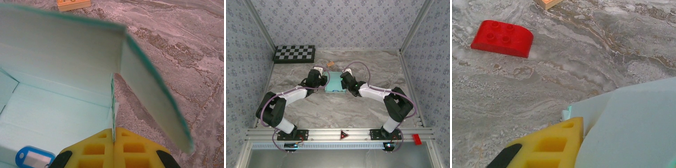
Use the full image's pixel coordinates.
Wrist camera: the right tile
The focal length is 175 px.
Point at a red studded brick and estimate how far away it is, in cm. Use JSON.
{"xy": [502, 38], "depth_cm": 19.2}
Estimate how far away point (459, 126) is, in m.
0.165
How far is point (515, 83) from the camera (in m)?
0.196
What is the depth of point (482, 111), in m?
0.176
